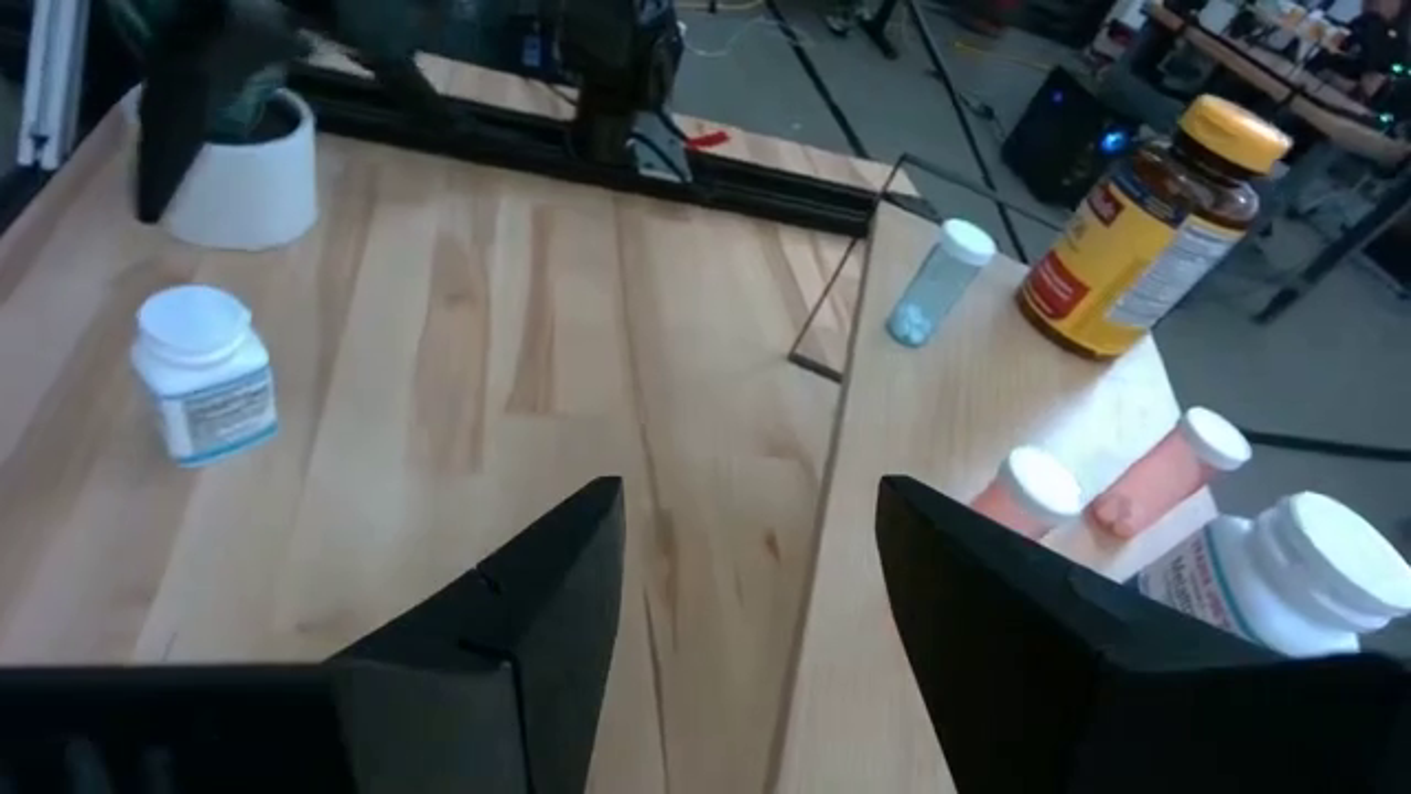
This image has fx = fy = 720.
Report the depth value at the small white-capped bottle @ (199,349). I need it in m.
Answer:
approx. 0.319 metres
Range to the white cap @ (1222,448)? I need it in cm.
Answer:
approx. 28.2 centimetres
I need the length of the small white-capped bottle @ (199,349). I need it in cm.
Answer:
approx. 8.7 centimetres
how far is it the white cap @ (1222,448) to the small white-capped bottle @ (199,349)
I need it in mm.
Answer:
approx. 435 millimetres
